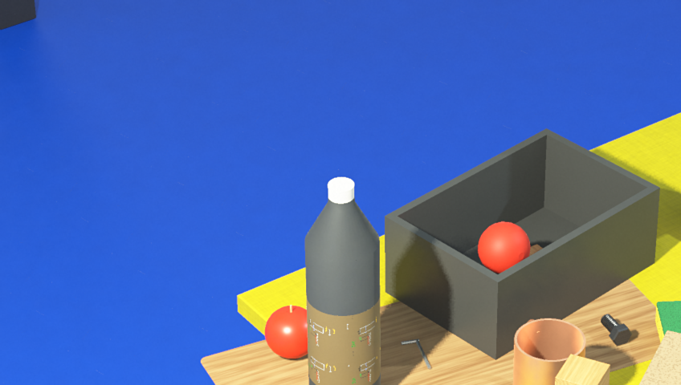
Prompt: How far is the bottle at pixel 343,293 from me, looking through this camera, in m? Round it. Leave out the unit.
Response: 2.8

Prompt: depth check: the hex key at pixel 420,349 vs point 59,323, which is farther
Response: point 59,323

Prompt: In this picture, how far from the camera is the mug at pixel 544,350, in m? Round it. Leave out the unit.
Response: 2.9

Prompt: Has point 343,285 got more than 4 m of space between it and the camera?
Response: No

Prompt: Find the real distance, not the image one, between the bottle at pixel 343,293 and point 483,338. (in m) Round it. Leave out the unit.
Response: 0.3

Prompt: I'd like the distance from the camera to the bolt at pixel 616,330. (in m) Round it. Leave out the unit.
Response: 3.0

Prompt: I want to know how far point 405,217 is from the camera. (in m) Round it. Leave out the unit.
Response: 3.0

